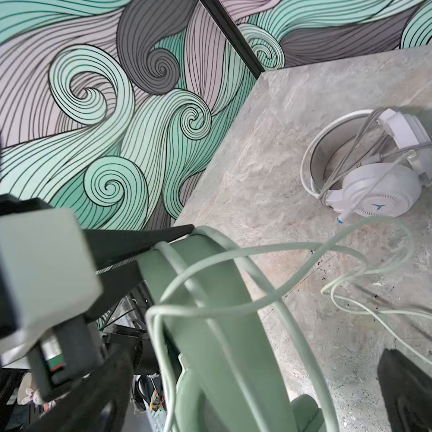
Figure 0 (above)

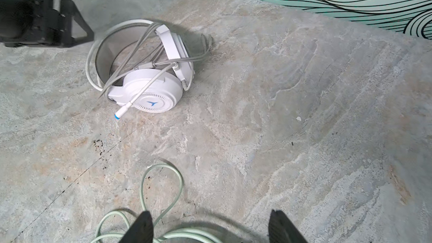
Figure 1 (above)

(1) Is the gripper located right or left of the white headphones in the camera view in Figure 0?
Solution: Left.
